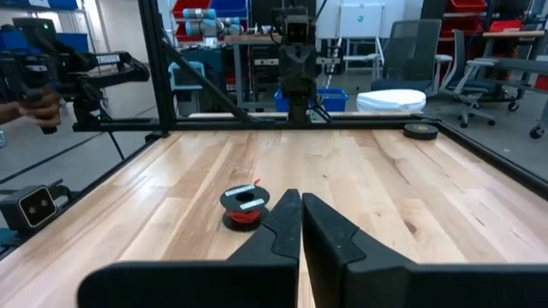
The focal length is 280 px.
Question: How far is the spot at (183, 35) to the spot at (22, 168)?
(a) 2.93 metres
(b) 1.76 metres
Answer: (b)

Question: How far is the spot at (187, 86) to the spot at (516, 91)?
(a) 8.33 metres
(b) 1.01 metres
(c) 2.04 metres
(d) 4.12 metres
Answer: (d)

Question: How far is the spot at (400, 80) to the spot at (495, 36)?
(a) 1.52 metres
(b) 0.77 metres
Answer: (a)

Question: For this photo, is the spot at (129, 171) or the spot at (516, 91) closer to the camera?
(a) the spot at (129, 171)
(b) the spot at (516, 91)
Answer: (a)

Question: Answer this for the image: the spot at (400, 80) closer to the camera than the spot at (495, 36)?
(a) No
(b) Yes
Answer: (b)

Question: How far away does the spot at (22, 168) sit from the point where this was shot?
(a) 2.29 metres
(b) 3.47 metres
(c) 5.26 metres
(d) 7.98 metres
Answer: (a)

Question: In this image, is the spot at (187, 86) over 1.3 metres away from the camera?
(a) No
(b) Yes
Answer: (b)

